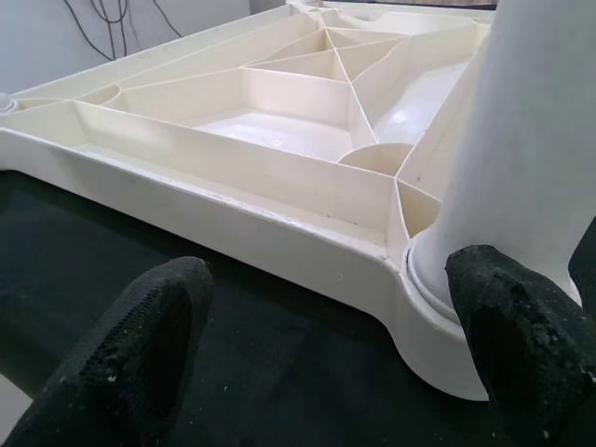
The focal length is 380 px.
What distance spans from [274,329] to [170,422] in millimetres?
77

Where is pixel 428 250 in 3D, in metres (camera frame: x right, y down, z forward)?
(0.037, 0.009, 0.106)

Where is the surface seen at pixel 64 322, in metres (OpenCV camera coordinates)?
(-0.096, 0.043, 0.156)

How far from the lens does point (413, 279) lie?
4.35 inches

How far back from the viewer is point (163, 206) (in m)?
0.170

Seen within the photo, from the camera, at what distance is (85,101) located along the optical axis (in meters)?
0.254

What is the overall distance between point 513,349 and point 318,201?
0.112m

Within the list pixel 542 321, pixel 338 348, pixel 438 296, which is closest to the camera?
pixel 542 321

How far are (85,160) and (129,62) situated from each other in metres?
0.124

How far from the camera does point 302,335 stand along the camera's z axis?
0.151 m

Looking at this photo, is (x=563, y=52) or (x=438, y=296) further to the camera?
(x=438, y=296)

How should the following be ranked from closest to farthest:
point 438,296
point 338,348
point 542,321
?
1. point 542,321
2. point 438,296
3. point 338,348

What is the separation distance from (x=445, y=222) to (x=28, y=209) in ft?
0.755

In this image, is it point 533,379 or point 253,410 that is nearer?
point 533,379

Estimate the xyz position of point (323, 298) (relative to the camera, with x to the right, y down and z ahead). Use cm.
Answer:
(1.1, 3.3, 15.9)

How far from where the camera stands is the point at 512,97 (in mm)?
77

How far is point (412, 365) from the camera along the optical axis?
12.6 centimetres

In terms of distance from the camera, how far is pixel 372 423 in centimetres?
12.3

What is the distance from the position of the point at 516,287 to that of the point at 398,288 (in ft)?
0.158

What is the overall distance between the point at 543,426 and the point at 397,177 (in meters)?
0.098

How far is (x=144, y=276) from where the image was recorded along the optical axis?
8.3cm

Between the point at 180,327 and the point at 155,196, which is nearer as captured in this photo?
the point at 180,327

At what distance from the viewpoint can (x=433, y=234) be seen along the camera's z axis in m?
0.106
